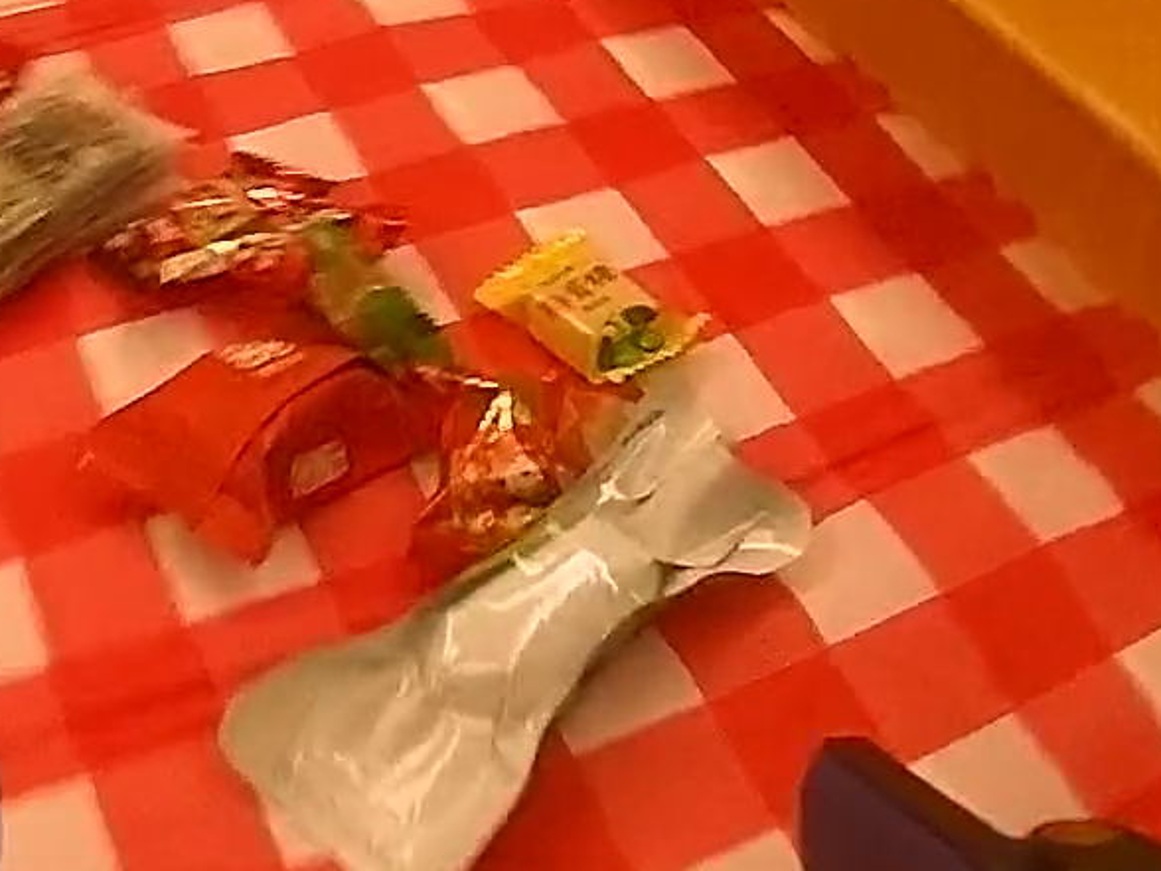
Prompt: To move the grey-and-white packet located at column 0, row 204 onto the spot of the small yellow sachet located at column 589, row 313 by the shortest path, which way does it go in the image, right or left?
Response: right

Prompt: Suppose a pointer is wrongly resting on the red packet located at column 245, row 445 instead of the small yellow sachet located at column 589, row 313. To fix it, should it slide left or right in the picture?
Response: right

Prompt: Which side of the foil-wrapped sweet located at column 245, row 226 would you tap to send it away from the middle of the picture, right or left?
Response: right

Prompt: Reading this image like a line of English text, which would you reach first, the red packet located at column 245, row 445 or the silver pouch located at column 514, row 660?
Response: the red packet

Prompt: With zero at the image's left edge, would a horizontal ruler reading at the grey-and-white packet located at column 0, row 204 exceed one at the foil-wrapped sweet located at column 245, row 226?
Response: no

